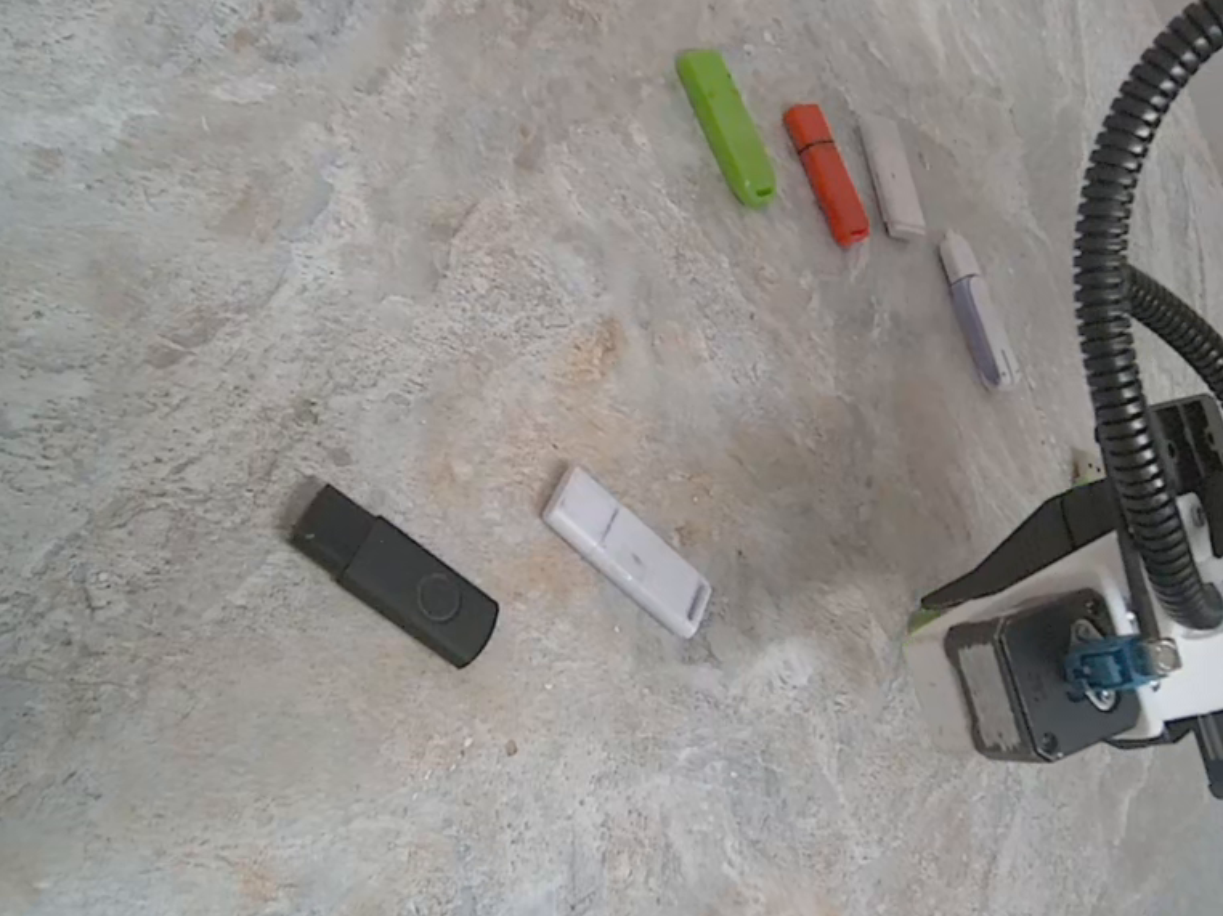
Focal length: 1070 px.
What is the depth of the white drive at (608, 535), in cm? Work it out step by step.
Real size ≈ 5.8 cm
Opposite edges: (554, 487), (705, 621)
Size in the image = √((705 - 554)² + (621 - 487)²) = 202 px
Distance = focal length · real size / size in the image = 1070 · 5.8 / 202 = 30.7 cm
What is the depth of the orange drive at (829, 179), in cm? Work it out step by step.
Real size ≈ 5.7 cm
Opposite edges: (796, 103), (859, 245)
Size in the image = √((859 - 796)² + (245 - 103)²) = 155 px
Distance = focal length · real size / size in the image = 1070 · 5.7 / 155 = 39.3 cm
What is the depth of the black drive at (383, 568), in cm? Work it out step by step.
Real size ≈ 5.3 cm
Opposite edges: (302, 507), (487, 645)
Size in the image = √((487 - 302)² + (645 - 507)²) = 231 px
Distance = focal length · real size / size in the image = 1070 · 5.3 / 231 = 24.5 cm
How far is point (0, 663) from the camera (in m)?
0.206
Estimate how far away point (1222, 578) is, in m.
0.258
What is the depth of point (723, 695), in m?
0.312
